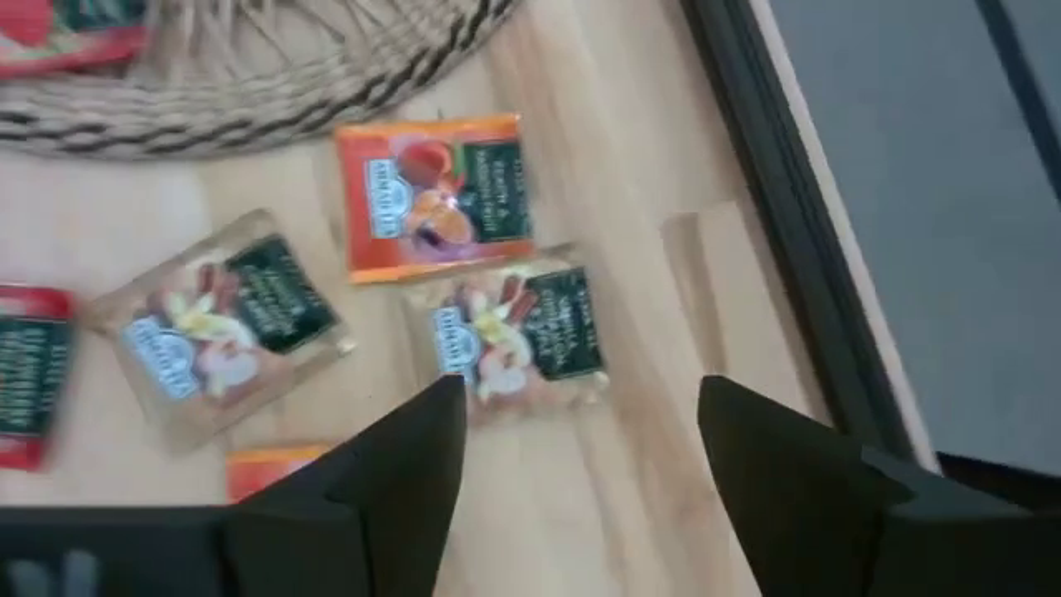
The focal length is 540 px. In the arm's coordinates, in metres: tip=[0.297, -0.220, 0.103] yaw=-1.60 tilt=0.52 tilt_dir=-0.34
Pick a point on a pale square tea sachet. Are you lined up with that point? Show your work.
Pale square tea sachet: pixel (516, 325)
Where the gripper would land: (512, 383)
Error right in the image ≈ 0.001 m
Error up in the image ≈ 0.024 m
Image right, in the arm's axes = (cos(yaw), sin(yaw)) = (cos(-1.60), sin(-1.60)) = (-0.029, -1.000)
Image up, in the arm's axes = (-sin(yaw), cos(yaw)) = (1.000, -0.029)
Move = error right × image right + error up × image up = 0.001 × (-0.029, -1.000) + 0.024 × (1.000, -0.029) = (0.024, -0.002) m
New position = tip + move = (0.297, -0.220) + (0.024, -0.002) = (0.321, -0.222) m
Length of the move = √(0.024² + (-0.002)²) = 0.024 m
Lined up (within 0.02 m)? 0.024 ≥ 0.02, so no
